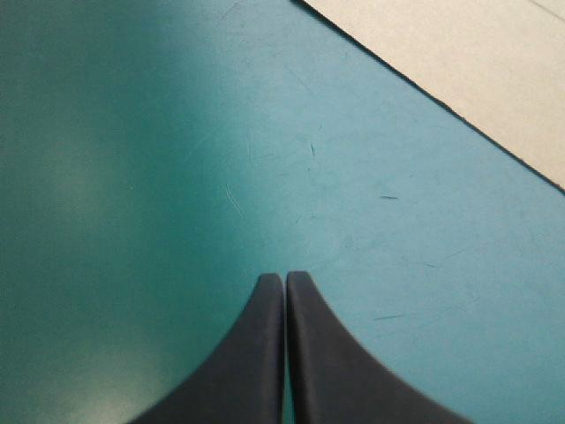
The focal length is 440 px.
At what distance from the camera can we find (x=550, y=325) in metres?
0.212

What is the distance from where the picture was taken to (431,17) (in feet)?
0.922

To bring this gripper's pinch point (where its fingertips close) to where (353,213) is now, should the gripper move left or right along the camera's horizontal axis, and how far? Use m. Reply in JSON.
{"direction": "right", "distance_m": 0.039}

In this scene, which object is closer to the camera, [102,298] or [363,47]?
[102,298]

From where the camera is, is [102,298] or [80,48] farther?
[80,48]

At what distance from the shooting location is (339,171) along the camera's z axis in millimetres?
245

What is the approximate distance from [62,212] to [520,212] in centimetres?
24.7

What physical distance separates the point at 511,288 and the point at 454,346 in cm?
4.2

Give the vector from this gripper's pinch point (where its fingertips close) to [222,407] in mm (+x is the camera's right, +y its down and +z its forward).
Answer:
(-9, -1, -58)

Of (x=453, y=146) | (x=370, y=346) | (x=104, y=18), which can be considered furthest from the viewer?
(x=104, y=18)

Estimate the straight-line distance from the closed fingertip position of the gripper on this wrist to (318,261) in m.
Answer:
0.109

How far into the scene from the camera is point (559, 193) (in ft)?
0.775

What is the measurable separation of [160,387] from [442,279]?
147 mm

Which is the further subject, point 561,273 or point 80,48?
point 80,48

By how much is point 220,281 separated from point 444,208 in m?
0.125

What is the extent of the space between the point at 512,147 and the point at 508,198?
0.031 m

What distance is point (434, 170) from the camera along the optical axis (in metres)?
0.243

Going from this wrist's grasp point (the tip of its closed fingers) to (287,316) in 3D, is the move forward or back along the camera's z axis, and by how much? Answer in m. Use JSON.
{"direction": "back", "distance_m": 0.021}

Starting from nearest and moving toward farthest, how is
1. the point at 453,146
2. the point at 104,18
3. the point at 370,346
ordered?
1. the point at 370,346
2. the point at 453,146
3. the point at 104,18

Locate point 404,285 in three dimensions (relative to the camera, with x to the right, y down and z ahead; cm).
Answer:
(6.3, 4.8, 22.1)

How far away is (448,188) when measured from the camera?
23.9 centimetres

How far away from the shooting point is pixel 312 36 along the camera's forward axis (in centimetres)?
28.0

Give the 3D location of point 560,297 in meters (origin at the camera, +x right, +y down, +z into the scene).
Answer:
(0.138, 0.053, 0.216)

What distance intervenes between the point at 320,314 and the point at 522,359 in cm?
16.4

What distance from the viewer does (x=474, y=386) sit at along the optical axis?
203 millimetres

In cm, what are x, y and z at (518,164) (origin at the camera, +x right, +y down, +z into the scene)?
(13.2, -1.4, 24.3)

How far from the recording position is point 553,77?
0.261m
